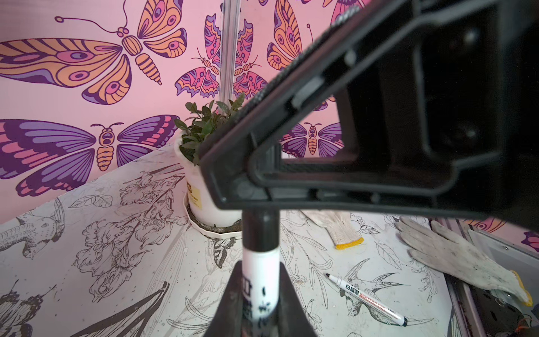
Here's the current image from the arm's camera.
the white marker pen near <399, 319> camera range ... 11.5 inches.
